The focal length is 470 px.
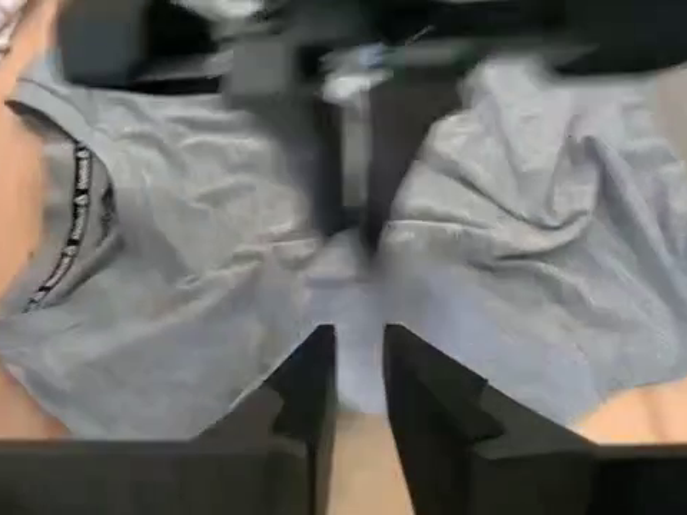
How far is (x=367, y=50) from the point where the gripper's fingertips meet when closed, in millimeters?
88

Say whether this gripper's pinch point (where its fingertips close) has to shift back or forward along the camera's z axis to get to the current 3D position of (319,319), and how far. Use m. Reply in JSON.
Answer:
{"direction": "forward", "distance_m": 0.170}

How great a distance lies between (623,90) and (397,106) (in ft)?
1.00

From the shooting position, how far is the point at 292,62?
131 millimetres

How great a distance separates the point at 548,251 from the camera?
30.8 centimetres

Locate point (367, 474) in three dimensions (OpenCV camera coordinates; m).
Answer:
(0.012, 0.115, 0.244)

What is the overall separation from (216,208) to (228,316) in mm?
75

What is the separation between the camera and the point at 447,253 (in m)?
0.30

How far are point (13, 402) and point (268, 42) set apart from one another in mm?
247

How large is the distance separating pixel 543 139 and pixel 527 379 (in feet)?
0.59

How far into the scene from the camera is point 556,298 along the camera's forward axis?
296 millimetres

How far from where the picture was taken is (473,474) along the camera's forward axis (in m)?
0.06

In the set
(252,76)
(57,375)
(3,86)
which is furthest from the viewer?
(3,86)

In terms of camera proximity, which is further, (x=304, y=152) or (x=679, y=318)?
(x=679, y=318)

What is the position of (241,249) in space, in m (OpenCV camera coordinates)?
(-0.066, -0.005, 0.294)

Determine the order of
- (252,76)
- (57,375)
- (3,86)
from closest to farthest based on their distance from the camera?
1. (252,76)
2. (57,375)
3. (3,86)

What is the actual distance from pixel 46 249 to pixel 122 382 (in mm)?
106

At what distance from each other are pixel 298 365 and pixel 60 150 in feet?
1.02

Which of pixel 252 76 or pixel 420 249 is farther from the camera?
pixel 420 249

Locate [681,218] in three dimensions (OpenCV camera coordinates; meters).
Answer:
(0.222, -0.026, 0.315)

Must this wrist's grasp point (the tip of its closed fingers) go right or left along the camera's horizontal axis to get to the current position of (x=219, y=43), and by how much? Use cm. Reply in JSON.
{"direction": "left", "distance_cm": 4.4}

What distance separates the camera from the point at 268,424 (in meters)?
0.06

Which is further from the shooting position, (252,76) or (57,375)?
(57,375)

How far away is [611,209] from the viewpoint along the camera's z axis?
328 mm

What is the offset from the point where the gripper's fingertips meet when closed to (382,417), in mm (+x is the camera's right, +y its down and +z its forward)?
(18, 68, 148)

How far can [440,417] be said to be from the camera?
0.07m

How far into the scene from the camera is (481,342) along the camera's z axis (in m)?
0.28
